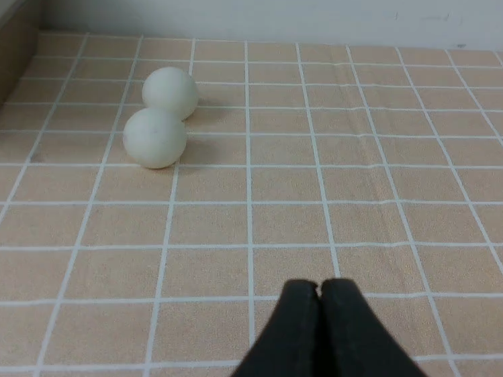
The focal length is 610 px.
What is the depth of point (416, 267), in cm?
34.6
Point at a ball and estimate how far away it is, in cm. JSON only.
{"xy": [153, 134], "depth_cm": 38.0}
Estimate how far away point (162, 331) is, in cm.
29.9
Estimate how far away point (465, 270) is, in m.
0.347
